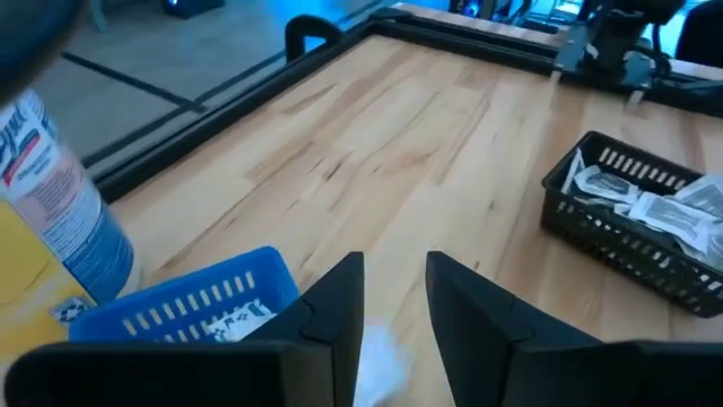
**Question:** Please tell me the depth of the spot at (475, 102) as seen from the camera.
**Answer:** 49.7 cm

**Question:** I need to know if the spot at (662, 88) is closer than 35 cm to the camera.
**Answer:** No

**Question:** In this picture, how far from the camera is the spot at (685, 66)?
**Answer:** 57.4 cm

